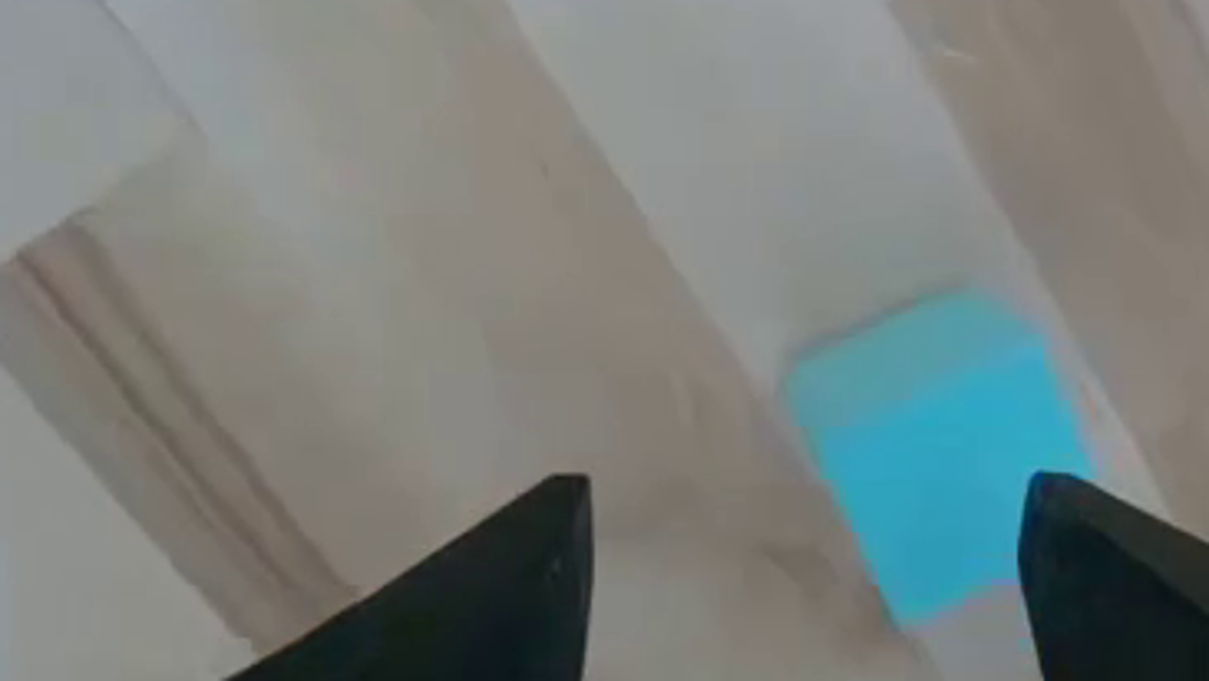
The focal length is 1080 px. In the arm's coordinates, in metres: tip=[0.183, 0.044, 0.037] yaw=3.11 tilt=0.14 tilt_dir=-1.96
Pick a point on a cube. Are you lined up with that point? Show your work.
Cube: at (933, 447)
Where the gripper would land: (772, 398)
Offset right in the picture ≈ 0.019 m
Offset up in the picture ≈ -0.002 m
Picture right, in the arm's axes = (cos(yaw), sin(yaw)) = (cos(3.11), sin(3.11)) = (-1.000, 0.032)
Picture up, in the arm's axes = (-sin(yaw), cos(yaw)) = (-0.032, -1.000)
Move = offset right * picture right + offset up * picture up = 0.019 * (-1.000, 0.032) + (-0.002) * (-0.032, -1.000) = (-0.019, 0.003) m
New position = tip + move = (0.183, 0.044) + (-0.019, 0.003) = (0.164, 0.047) m
Distance to move = sqrt((-0.019)^2 + 0.003^2) = 0.019 m
Lined up (within 0.02 m)? 0.019 < 0.02, so yes
